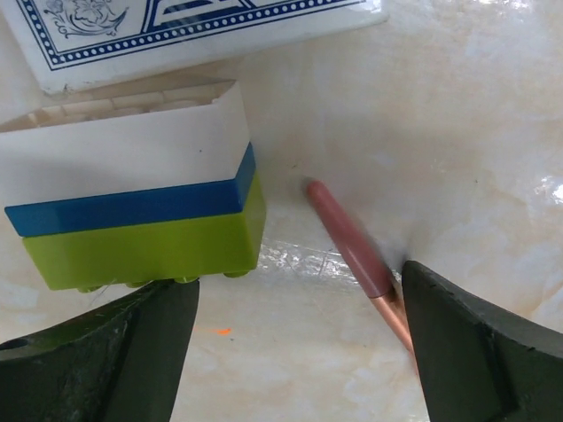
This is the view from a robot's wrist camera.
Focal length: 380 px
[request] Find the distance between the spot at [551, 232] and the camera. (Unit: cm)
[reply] 14cm
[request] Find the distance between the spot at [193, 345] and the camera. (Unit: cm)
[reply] 17cm
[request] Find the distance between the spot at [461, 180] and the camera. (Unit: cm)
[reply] 13cm
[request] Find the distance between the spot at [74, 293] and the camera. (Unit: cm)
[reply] 16cm
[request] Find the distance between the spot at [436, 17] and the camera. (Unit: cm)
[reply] 10cm
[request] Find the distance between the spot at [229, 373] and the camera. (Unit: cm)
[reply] 18cm
